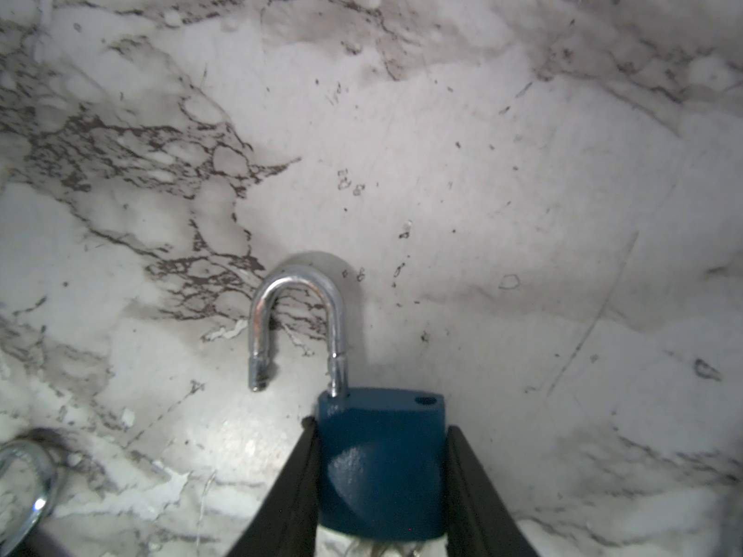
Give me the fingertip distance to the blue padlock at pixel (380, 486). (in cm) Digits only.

1.4

